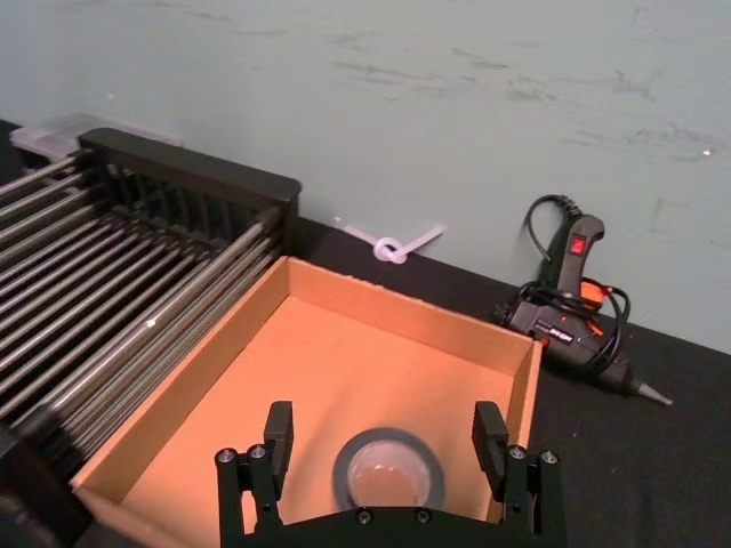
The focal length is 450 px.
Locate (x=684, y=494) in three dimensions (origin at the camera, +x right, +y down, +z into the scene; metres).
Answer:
(0.192, 0.130, 0.271)

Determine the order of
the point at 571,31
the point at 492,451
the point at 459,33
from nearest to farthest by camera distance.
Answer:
1. the point at 492,451
2. the point at 571,31
3. the point at 459,33

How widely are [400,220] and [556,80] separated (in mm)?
176

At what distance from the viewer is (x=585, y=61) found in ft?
0.95

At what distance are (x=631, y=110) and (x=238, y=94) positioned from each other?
32.6 cm

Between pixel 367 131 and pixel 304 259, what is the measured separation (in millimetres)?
128

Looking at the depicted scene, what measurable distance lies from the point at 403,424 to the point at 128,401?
16.4 centimetres

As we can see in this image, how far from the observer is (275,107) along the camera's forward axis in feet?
1.34

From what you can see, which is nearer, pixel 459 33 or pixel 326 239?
pixel 459 33

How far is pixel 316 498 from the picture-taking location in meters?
0.25

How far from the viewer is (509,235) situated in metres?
0.39

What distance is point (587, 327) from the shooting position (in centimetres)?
32.4

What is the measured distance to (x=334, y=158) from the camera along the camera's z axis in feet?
1.36

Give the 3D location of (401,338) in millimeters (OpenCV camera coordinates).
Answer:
(26, 45, 352)

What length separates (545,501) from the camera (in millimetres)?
141

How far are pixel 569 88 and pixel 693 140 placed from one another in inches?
3.39

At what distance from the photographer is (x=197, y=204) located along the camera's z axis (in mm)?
396

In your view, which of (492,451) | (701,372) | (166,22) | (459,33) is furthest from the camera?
(166,22)

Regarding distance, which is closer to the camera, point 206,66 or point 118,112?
point 206,66

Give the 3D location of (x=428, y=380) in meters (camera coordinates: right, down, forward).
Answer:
(0.043, 0.072, 0.323)

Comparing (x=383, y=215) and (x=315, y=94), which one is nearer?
(x=315, y=94)

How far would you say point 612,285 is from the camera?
337mm

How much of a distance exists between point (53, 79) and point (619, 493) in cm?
69.2
